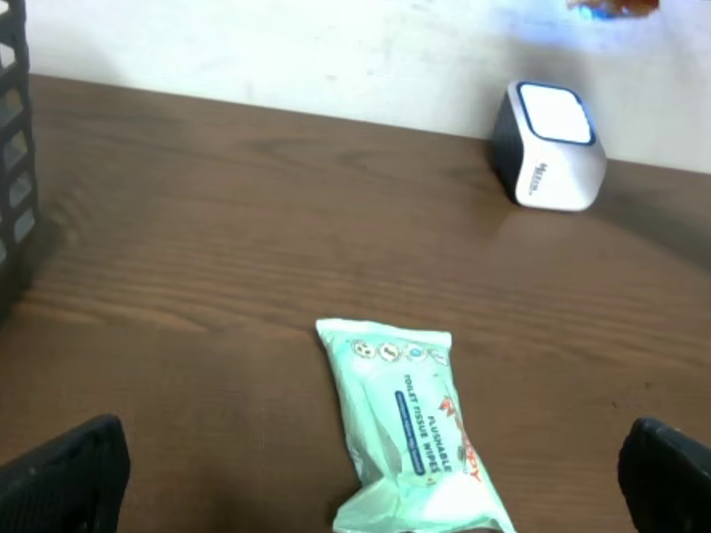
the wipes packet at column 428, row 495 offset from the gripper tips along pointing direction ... 4 in.
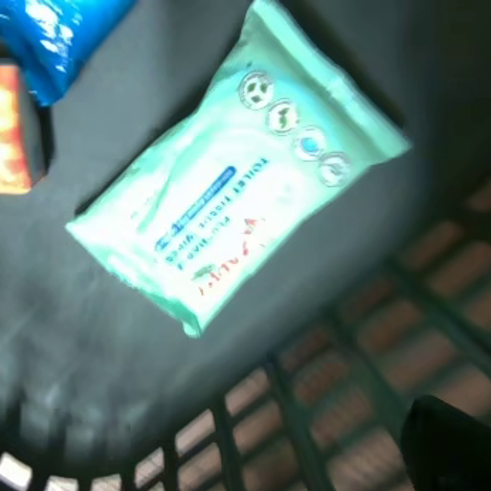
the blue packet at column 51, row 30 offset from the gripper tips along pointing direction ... 5 in.
